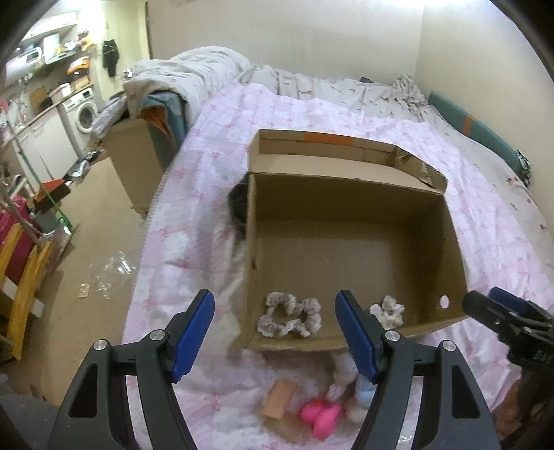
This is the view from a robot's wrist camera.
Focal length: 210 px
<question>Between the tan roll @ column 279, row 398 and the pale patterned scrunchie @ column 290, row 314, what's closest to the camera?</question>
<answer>Going with the tan roll.</answer>
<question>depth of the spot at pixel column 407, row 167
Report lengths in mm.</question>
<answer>Looks like 340 millimeters.</answer>
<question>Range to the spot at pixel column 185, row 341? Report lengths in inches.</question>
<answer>I'd estimate 3 inches.</answer>
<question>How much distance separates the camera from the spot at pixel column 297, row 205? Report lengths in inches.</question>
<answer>The spot at pixel column 297, row 205 sits about 11 inches away.</answer>
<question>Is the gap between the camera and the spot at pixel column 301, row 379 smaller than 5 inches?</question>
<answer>no</answer>
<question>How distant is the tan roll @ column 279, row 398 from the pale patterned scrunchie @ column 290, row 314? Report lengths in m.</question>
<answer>Estimated: 0.11 meters.</answer>
